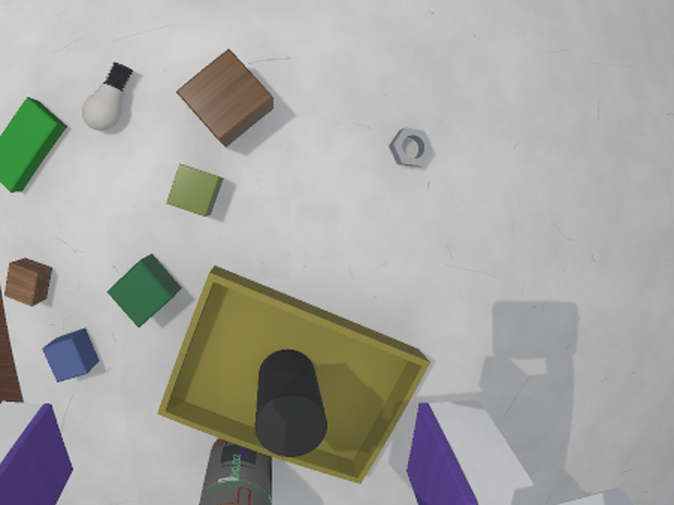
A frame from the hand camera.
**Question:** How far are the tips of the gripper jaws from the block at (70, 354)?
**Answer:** 25.5 cm

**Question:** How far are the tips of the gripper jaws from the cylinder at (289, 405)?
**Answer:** 16.6 cm

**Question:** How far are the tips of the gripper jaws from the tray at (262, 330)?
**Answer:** 23.6 cm

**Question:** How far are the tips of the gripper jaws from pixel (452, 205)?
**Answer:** 27.9 cm

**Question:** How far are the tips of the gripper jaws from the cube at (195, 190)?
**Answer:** 21.7 cm

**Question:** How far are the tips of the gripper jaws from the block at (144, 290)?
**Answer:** 21.5 cm

